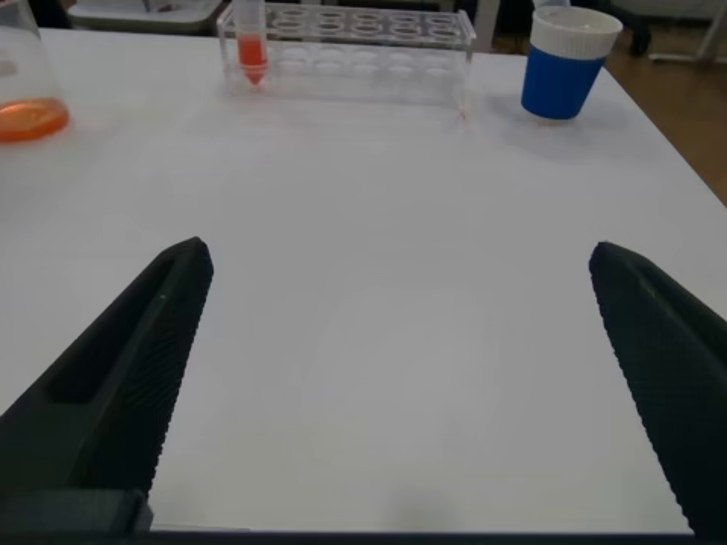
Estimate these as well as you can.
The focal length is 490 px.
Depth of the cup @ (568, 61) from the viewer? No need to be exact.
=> 17 in
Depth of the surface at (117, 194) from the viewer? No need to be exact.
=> 15 in
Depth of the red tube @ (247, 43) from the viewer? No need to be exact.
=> 18 in
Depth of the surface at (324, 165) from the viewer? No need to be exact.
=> 16 in
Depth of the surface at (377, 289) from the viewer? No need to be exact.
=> 12 in
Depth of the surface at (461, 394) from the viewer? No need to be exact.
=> 10 in
